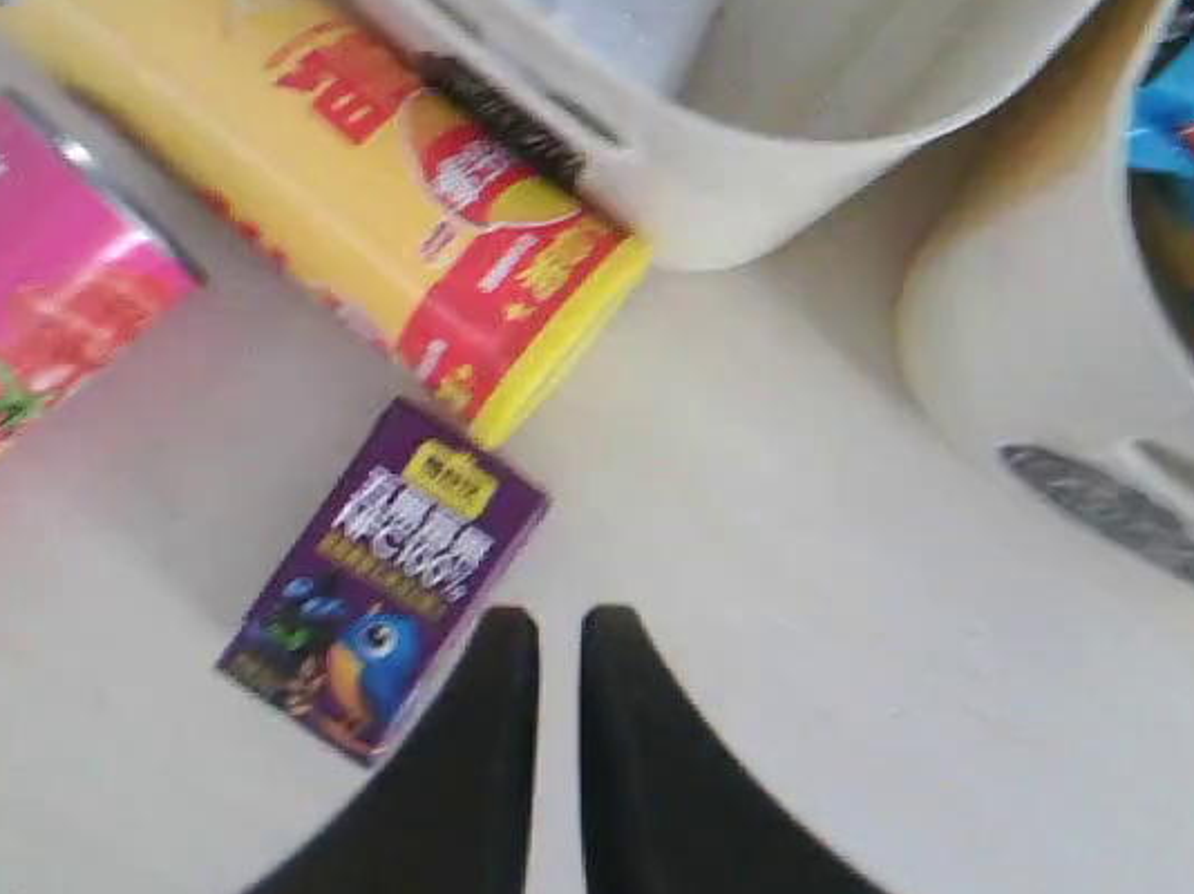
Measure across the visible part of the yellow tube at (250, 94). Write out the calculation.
Actual size ≈ 5.5 cm
Edges: (184, 175), (325, 5)
Size in pixels = √((325 - 184)² + (175 - 5)²) = 221 px
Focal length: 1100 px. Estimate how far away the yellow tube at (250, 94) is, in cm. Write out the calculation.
Distance = focal length × actual size / size in pixels = 1100 × 5.5 / 221 = 27.4 cm
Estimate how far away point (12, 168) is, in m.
0.255
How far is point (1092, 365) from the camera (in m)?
0.212
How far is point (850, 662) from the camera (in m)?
0.324
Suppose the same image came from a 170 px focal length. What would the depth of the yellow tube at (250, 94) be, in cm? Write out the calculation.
Distance = focal length × actual size / size in pixels = 170 × 5.5 / 221 = 4.2 cm
